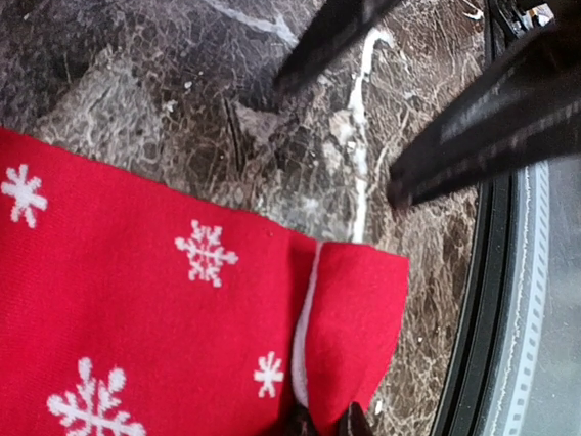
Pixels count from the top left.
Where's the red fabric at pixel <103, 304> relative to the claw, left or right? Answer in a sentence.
Relative to the end effector, the red fabric at pixel <103, 304> falls on the left.
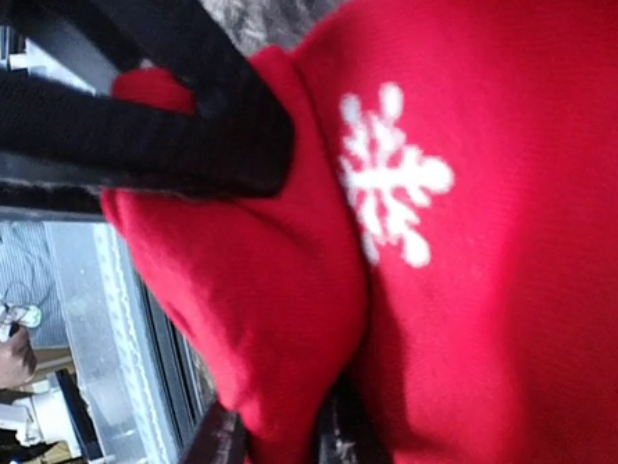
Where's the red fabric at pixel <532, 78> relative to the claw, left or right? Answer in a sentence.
Relative to the end effector, the red fabric at pixel <532, 78> falls on the right.
